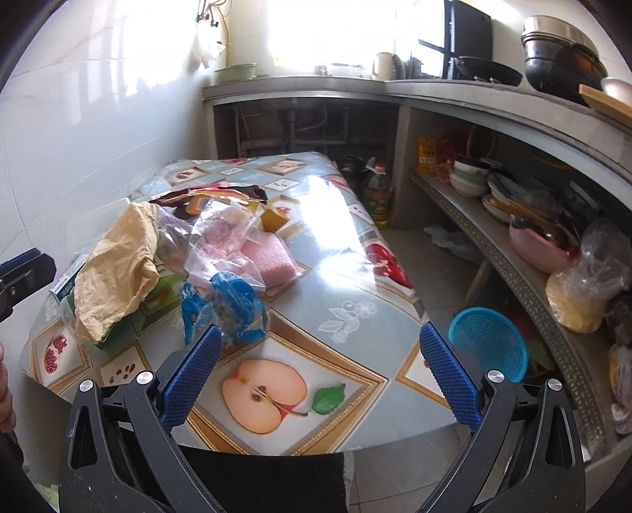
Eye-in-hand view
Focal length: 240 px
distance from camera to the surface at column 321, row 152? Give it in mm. 1481 mm
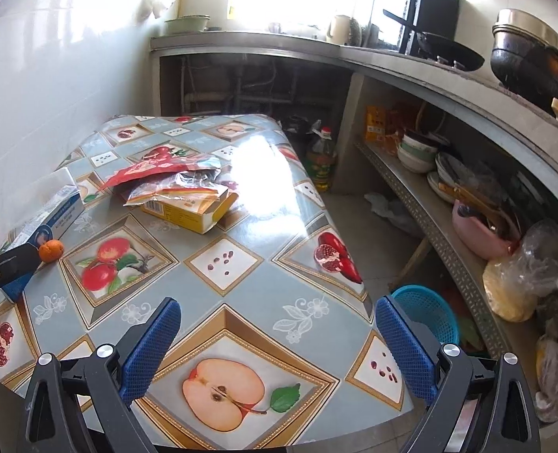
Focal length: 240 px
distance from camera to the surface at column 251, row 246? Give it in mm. 291 mm
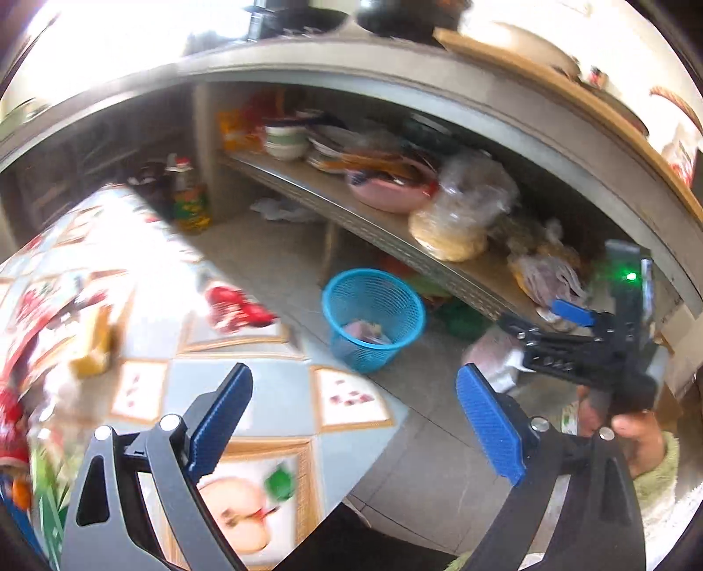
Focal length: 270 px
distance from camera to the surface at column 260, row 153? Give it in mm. 845 mm
